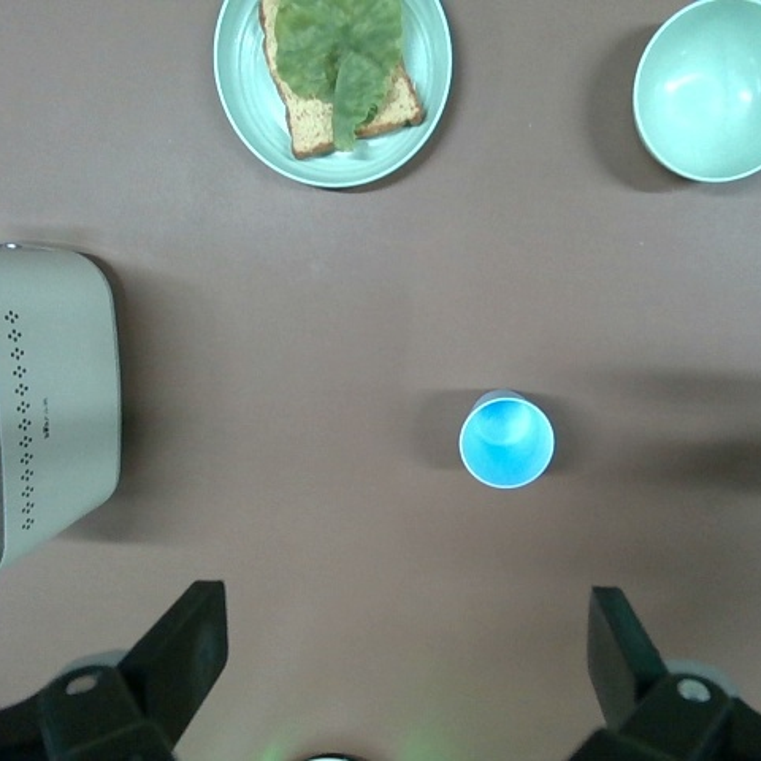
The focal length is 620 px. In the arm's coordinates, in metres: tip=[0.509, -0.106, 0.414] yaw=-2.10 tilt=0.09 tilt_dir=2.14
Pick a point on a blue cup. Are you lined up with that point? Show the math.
Blue cup: pixel (508, 436)
Spot straight below the gripper: (454, 380)
Offset right in the image ≈ 0.051 m
Offset up in the image ≈ -0.053 m
Image right, in the arm's axes = (cos(yaw), sin(yaw)) = (cos(-2.10), sin(-2.10)) = (-0.505, -0.863)
Image up, in the arm's axes = (-sin(yaw), cos(yaw)) = (0.863, -0.505)
Move = offset right · image right + offset up · image up = 0.051 · (-0.505, -0.863) + (-0.053) · (0.863, -0.505) = (-0.071, -0.017) m
Target = tip + move = (0.509, -0.106) + (-0.071, -0.017) = (0.438, -0.123) m
Length of the move = √((-0.071)² + (-0.017)²) = 0.073 m
Lined up (within 0.02 m)? 0.073 ≥ 0.02, so no
